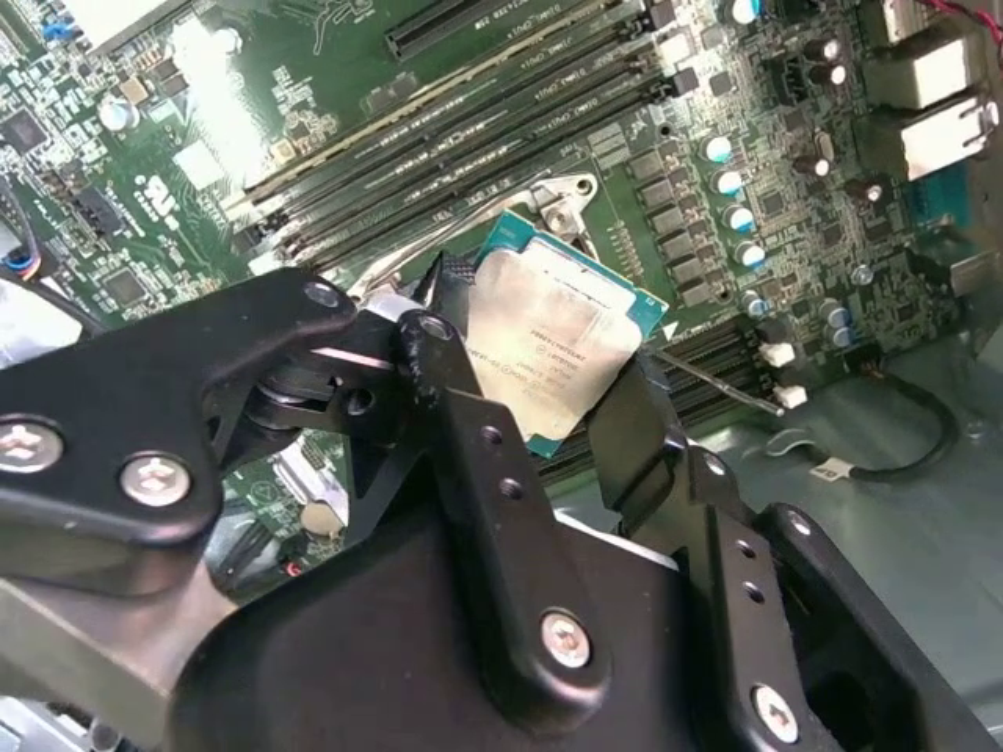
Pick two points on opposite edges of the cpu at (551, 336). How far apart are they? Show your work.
Real size ~ 4.6 cm
Endpoints: (471, 267), (610, 386)
Apparent size = sqrt((610 - 471)**2 + (386 - 267)**2) = 183 px
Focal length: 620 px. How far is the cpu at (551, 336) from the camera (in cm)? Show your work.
Depth = focal length * real size / apparent size = 620 * 4.6 / 183 = 15.6 cm
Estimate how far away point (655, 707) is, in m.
0.070
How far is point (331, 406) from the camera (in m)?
0.107
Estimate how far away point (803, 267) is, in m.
0.234
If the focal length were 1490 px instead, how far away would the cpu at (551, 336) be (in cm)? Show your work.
Depth = focal length * real size / apparent size = 1490 * 4.6 / 183 = 37.5 cm
